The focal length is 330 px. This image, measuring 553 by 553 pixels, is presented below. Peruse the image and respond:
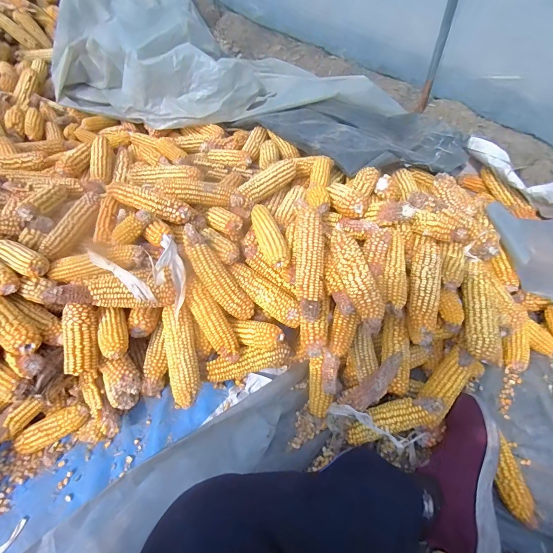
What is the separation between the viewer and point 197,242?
22.82 inches

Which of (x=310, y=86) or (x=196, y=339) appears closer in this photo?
(x=196, y=339)

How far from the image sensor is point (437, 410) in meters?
0.540

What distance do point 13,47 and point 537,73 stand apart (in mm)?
1996

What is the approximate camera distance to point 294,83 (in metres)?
1.078

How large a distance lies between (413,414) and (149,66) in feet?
3.503

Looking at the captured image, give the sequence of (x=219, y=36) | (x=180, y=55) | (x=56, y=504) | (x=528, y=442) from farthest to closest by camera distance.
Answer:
(x=219, y=36), (x=180, y=55), (x=528, y=442), (x=56, y=504)

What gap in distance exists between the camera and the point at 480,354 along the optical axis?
56.2cm

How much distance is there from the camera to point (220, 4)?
1.462 m

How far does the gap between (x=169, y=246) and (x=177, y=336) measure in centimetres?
15.9

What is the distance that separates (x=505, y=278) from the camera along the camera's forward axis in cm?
69.0

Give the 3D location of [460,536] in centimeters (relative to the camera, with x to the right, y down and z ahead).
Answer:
(28.4, 40.0, 50.1)

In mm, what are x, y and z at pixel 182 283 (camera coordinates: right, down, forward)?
(-165, 12, 575)

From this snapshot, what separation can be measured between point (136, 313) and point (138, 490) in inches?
11.67

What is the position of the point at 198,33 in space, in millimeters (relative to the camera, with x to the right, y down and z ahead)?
(-250, -778, 1042)

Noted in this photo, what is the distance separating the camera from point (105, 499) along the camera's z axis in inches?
21.01

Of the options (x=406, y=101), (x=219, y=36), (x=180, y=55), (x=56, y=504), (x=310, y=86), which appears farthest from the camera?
(x=219, y=36)

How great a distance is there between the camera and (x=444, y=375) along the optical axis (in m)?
0.595

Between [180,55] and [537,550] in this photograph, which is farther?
[180,55]

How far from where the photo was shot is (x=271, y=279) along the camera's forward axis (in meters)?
0.613

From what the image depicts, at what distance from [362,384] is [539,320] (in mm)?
511

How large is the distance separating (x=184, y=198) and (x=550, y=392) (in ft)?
2.795

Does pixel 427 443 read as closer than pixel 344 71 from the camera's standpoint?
Yes
